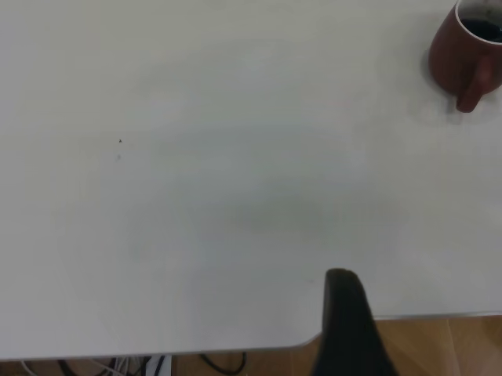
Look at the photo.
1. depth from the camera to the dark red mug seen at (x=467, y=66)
Maybe 0.519m.
